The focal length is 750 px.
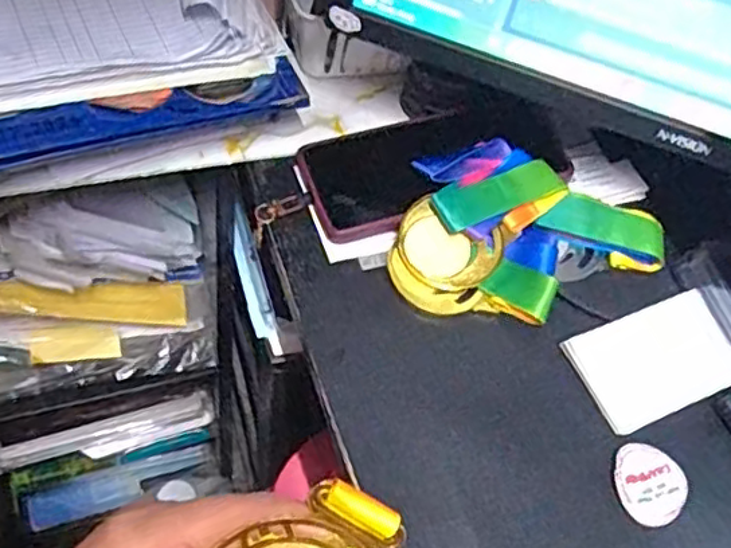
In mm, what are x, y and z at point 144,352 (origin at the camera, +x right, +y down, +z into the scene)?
(-198, 71, 675)

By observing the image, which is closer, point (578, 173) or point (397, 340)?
point (397, 340)

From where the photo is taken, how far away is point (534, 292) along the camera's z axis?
44.3cm

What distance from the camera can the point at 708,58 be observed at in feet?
1.295

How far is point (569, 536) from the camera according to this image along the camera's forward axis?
1.224ft

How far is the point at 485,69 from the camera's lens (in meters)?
0.439

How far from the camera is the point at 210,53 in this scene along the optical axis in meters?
0.447

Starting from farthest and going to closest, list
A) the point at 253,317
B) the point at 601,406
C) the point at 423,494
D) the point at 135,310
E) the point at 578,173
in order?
the point at 135,310, the point at 253,317, the point at 578,173, the point at 601,406, the point at 423,494

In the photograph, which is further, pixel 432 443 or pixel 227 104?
pixel 227 104

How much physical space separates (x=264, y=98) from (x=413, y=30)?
0.322 feet

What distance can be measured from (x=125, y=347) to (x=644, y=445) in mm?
448

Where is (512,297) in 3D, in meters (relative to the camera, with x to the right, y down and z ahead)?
(0.087, 0.014, 0.446)

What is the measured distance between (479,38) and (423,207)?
0.103 meters

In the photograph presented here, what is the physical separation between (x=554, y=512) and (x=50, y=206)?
45.4cm

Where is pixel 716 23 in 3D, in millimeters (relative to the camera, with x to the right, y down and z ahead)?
(179, -128, 384)

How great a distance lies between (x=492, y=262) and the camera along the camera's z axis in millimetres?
451

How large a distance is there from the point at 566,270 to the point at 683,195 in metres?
0.093

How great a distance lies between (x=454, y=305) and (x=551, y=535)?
13.8 cm

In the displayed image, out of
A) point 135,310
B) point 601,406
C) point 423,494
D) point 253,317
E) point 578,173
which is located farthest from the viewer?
point 135,310

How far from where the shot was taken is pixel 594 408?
0.417m

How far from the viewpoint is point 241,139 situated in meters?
0.501

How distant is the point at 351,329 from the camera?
1.415 ft

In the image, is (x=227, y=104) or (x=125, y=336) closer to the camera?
(x=227, y=104)
